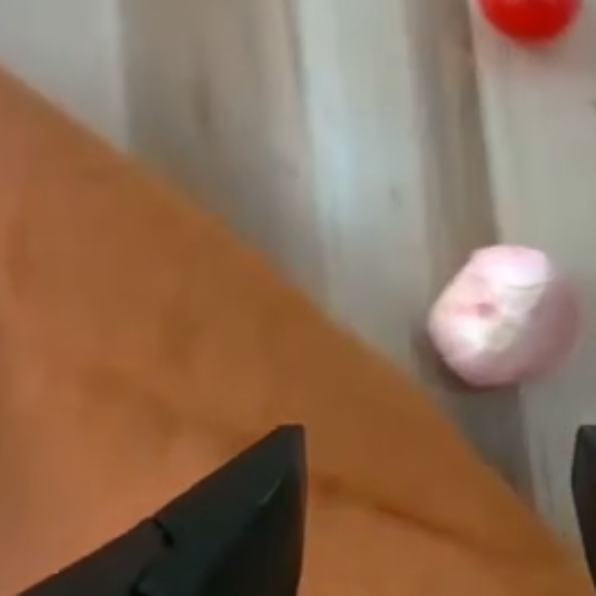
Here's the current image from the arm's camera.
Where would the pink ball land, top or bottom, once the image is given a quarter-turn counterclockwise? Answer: Top
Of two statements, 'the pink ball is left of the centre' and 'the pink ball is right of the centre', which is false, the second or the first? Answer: The first
